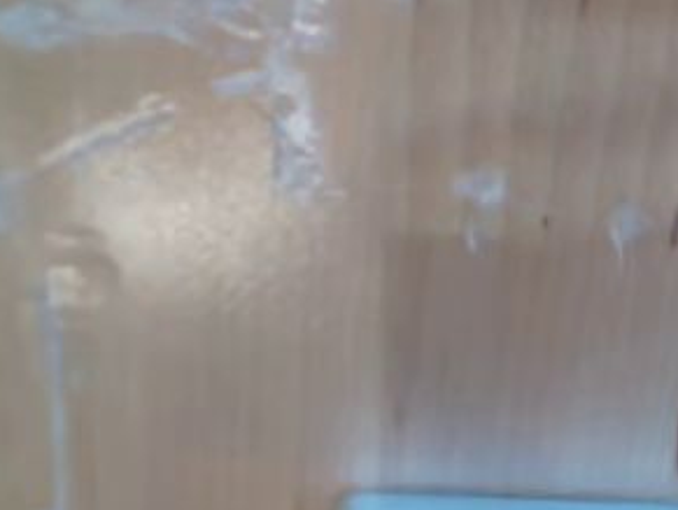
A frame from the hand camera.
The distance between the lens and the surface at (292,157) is 7.2 inches.
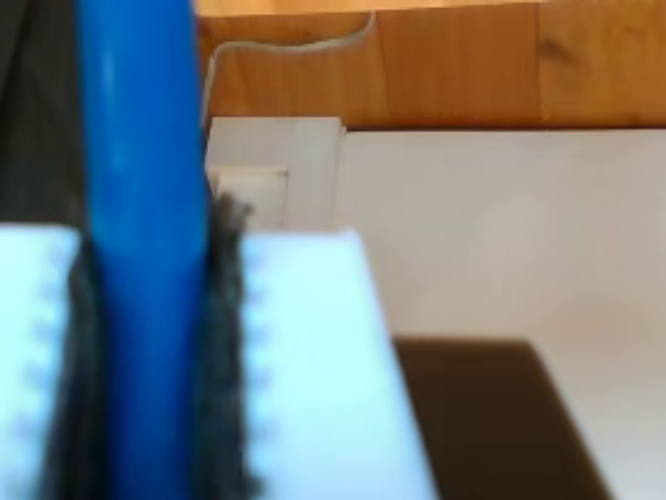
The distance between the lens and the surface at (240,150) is 80.9 inches.
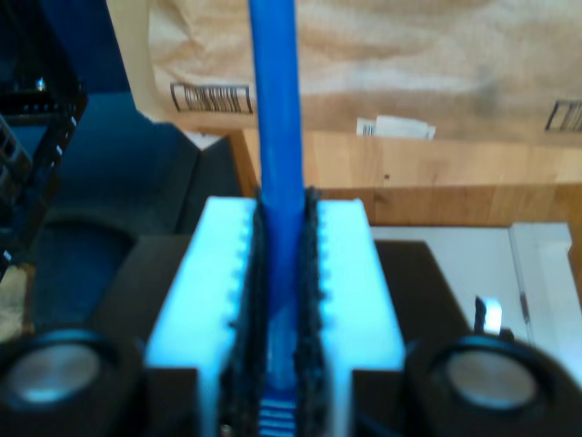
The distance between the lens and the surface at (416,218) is 76.6 inches.
